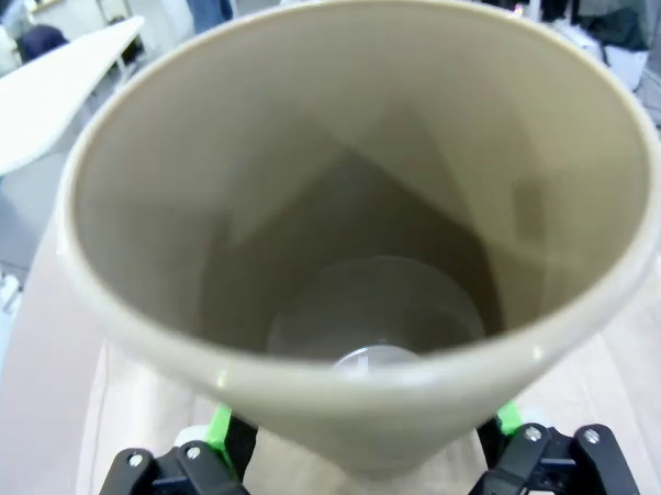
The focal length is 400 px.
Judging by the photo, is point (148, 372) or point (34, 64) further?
point (34, 64)

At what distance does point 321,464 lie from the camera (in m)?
0.163

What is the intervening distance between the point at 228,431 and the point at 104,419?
0.432ft

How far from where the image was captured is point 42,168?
6.845 ft

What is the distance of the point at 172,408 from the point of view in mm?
182

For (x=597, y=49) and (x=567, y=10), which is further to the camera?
(x=567, y=10)

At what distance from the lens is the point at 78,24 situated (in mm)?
2657

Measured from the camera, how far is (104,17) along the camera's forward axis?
2639 millimetres

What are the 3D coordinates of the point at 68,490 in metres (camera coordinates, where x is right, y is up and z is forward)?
(-0.143, -0.132, 0.154)

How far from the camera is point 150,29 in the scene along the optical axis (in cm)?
282.1

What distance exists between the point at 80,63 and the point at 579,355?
0.928 meters

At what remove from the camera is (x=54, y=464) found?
16.3 cm

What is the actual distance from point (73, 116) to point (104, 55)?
24.8cm

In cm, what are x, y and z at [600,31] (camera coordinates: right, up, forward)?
(128.1, 103.0, 138.3)

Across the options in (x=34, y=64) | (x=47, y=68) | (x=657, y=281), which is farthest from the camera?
(x=34, y=64)

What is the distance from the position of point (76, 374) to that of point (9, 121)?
0.611 m

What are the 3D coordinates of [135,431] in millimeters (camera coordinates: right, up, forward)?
(-103, -98, 179)

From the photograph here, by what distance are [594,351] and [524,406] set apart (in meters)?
0.056

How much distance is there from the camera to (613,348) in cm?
17.8

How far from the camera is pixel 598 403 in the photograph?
6.33 inches

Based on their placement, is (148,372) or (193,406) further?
(148,372)

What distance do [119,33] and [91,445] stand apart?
36.50 inches

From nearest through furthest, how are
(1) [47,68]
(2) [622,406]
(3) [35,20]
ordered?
(2) [622,406], (1) [47,68], (3) [35,20]
